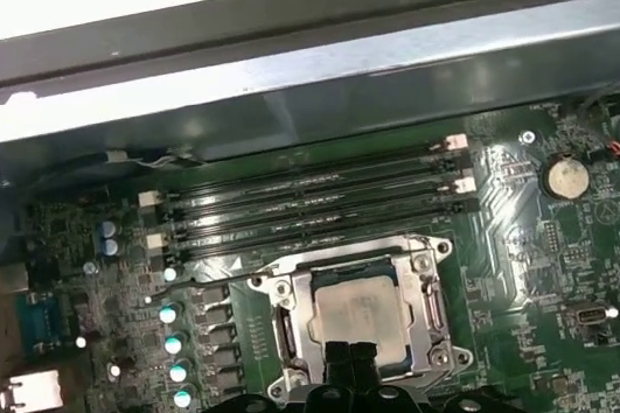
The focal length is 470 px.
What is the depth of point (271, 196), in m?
0.231
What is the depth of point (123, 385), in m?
0.230
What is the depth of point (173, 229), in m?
0.226
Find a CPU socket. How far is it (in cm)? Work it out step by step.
Location: (375, 289)
Edge pixels: (275, 335), (444, 305)
Size in pixels = sqrt((444 - 275)^2 + (335 - 305)^2) = 172 px
Physical size ≈ 8.3 cm
Depth = focal length * physical size / size in pixels = 470 * 8.3 / 172 = 22.7 cm
